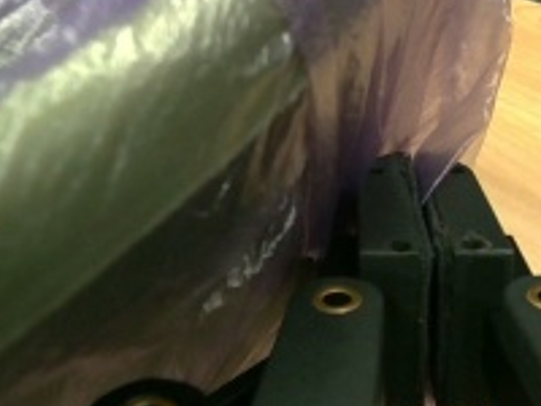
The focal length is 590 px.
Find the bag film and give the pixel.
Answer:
(423, 36)

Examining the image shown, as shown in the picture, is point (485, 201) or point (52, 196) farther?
point (485, 201)

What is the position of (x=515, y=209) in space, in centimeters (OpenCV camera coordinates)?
(11.3, 0.3, 25.9)

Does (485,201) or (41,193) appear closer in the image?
(41,193)

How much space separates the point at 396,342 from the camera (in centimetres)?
7.6

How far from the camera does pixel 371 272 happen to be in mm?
75

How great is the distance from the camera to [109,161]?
60 millimetres

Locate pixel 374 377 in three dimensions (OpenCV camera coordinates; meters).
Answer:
(0.010, 0.017, 0.057)

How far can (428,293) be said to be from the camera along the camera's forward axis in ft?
0.250

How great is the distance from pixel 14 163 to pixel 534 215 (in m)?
0.244

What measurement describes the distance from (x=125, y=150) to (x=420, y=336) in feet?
0.142

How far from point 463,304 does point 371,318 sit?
1.6 cm

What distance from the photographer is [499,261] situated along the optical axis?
73mm

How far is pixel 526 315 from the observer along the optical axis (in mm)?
64

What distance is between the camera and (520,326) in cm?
6.3

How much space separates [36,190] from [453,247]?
49mm

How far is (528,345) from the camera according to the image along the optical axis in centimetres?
6.0
